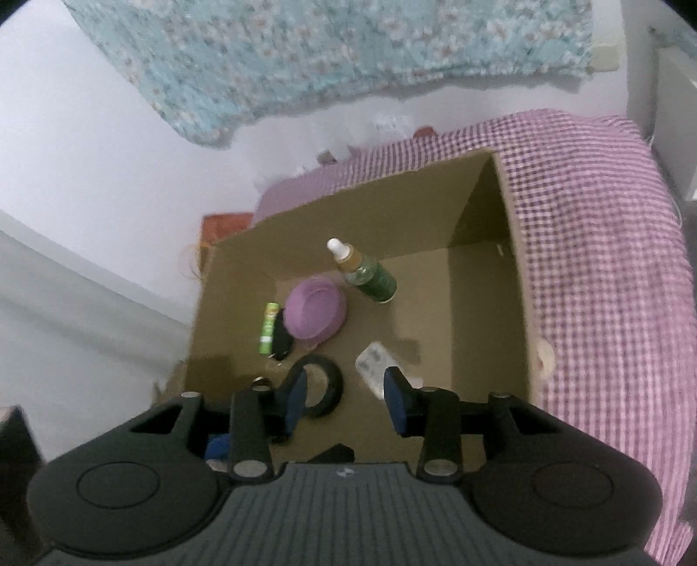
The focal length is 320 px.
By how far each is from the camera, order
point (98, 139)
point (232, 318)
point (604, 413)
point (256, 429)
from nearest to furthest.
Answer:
point (256, 429)
point (604, 413)
point (232, 318)
point (98, 139)

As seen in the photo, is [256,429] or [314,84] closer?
[256,429]

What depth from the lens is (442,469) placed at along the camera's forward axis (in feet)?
0.184

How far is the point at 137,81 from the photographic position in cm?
70.4

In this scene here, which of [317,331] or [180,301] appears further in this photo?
[180,301]

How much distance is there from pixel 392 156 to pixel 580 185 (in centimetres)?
24.6

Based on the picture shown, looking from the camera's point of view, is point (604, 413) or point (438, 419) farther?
point (604, 413)

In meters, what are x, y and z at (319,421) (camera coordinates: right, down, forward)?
(-0.026, 0.127, 0.314)

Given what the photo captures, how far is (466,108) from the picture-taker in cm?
75.2

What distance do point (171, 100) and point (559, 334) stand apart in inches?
45.28

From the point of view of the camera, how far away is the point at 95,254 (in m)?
0.669

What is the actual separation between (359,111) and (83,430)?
1451 mm

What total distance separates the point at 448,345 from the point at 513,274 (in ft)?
0.284

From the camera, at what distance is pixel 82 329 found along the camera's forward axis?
869mm

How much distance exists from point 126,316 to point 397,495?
4.216ft

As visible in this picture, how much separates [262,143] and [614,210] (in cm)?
106.7

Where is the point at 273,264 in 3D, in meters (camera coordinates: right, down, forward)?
(-0.086, -0.039, 0.383)

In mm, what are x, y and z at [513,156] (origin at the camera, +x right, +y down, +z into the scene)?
(180, -150, 293)

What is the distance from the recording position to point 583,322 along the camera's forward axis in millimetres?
214

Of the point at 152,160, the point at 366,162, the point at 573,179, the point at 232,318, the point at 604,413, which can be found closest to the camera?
the point at 604,413

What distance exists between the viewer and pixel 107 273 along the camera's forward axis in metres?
0.726

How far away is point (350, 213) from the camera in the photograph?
281mm

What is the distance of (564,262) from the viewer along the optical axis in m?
0.238
